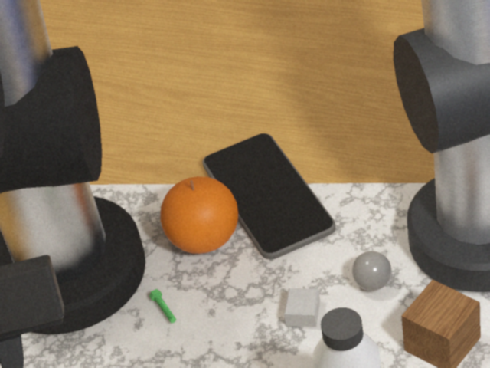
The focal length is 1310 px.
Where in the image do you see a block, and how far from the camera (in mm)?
(441, 326), 1028 mm

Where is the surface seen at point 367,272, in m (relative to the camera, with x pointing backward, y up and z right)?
(-1.100, -0.074, 0.103)

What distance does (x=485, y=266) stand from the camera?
108.1 centimetres

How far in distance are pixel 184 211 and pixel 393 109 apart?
0.267 metres

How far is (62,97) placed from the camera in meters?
1.001

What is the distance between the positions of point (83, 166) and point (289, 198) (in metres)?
0.249

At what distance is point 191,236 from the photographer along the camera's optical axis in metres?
1.143

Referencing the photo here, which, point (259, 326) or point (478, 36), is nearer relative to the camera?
point (478, 36)

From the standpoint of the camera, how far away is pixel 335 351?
94.2cm

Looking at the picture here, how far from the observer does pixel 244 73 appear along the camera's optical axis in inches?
53.50

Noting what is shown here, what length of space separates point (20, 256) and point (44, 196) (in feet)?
0.269

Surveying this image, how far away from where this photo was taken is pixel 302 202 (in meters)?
1.198

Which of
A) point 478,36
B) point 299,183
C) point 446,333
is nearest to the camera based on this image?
point 478,36

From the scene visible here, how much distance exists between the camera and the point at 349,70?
4.396 ft

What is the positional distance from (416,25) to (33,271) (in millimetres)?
671

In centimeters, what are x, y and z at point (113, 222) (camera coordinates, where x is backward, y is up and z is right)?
(-117.5, -3.5, -11.8)

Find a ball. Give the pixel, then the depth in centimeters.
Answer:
[371, 271], 109.9 centimeters

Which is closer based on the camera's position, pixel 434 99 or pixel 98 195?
pixel 434 99

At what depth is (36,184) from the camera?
1.037 m
